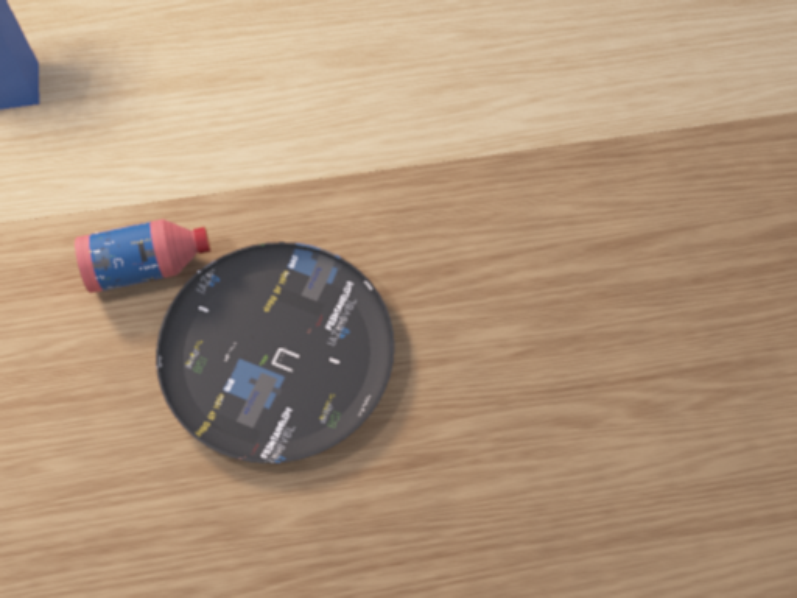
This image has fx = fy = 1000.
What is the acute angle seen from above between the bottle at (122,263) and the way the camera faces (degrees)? 76
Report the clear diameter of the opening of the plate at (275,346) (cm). 25.6
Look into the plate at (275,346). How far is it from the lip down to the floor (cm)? 1.7
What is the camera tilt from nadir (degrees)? 25
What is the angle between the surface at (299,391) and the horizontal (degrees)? 0
